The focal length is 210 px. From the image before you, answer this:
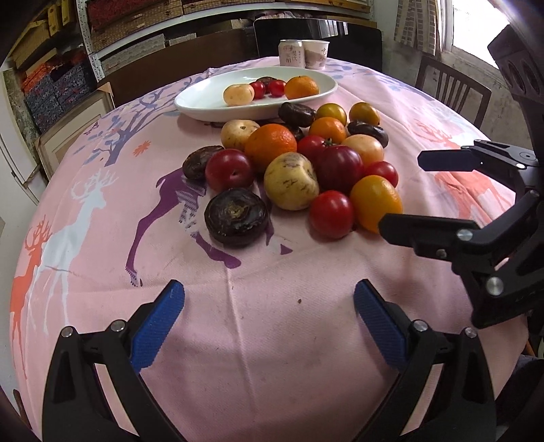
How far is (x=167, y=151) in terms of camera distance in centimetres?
22.8

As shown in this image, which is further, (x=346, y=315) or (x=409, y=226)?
(x=346, y=315)

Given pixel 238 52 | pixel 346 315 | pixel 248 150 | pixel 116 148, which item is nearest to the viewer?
pixel 346 315

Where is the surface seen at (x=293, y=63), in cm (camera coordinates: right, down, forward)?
(6.0, -39.3, 40.0)

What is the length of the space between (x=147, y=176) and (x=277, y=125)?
15.1 centimetres

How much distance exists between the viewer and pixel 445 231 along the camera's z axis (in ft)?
0.22

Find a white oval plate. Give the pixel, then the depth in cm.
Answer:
[197, 99], 29.7 cm

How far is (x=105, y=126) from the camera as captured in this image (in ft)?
1.21

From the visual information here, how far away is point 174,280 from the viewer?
0.11 meters

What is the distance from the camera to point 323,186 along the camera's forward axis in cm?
15.2

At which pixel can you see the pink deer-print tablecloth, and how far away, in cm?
(237, 306), 11.5 cm

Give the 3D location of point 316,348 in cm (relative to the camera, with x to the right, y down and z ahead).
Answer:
(2.6, 6.7, 9.6)

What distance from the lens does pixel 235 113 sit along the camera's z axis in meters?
0.21

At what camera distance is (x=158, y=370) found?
0.09 metres

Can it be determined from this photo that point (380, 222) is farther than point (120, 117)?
No

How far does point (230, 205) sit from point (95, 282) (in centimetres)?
13.6

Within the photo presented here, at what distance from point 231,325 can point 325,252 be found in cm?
7.4

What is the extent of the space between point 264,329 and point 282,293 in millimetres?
24

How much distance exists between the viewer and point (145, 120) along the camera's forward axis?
316mm
